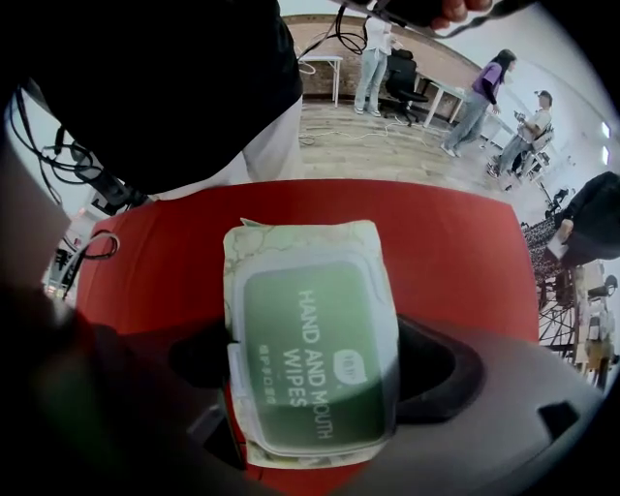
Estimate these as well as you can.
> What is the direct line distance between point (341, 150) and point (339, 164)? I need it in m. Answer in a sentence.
As the crow flies, point (341, 150) to point (339, 164) is 0.2 m.
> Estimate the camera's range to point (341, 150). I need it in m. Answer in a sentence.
The camera is separated from point (341, 150) by 1.3 m.
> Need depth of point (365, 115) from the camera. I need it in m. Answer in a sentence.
Point (365, 115) appears at a camera distance of 1.6 m.
